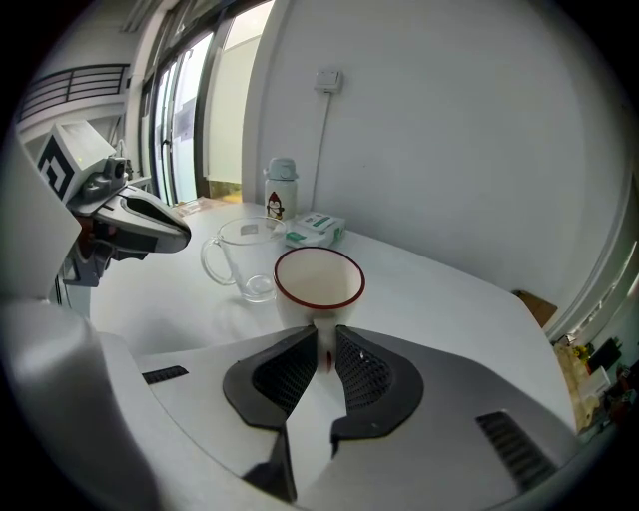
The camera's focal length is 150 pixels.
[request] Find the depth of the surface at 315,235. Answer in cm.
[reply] approx. 29.0 cm
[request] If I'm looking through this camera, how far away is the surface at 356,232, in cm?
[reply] approx. 56.1 cm
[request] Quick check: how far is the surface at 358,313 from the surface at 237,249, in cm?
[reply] approx. 18.2 cm
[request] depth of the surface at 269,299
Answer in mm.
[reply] approx. 204 mm
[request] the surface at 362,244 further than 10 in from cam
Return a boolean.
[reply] true
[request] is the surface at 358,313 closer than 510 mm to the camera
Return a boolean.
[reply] true
